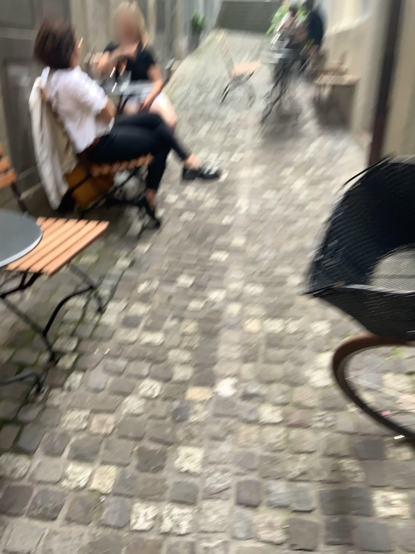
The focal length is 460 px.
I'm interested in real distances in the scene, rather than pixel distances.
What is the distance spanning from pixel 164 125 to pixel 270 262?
3.70 ft

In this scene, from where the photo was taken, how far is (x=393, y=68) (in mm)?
3450

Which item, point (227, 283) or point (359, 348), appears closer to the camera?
point (359, 348)

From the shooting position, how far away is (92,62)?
3412 millimetres

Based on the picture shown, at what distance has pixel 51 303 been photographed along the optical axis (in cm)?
231

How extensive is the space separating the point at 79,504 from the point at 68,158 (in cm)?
225

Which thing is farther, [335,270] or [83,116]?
[83,116]

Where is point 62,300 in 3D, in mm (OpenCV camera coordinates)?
(-702, 116, 2246)

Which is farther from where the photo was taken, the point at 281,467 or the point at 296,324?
the point at 296,324

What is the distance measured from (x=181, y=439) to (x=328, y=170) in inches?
121

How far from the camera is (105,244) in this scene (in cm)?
287

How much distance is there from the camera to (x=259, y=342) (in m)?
2.14

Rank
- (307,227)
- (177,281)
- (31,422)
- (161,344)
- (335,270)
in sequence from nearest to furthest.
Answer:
(335,270) → (31,422) → (161,344) → (177,281) → (307,227)

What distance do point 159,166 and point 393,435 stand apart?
210 cm

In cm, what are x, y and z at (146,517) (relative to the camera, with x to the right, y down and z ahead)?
(-18, 73, 142)

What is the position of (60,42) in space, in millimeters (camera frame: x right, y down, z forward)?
(-820, -1302, 2568)

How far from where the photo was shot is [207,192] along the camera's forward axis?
3.68 m

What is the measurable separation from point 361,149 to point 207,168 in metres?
2.12

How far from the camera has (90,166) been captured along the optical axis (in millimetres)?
2857

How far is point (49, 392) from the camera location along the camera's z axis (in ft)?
5.98

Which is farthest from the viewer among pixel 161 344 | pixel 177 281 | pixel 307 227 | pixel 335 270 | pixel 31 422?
pixel 307 227

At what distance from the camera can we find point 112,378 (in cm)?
190

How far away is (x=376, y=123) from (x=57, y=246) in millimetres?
2959
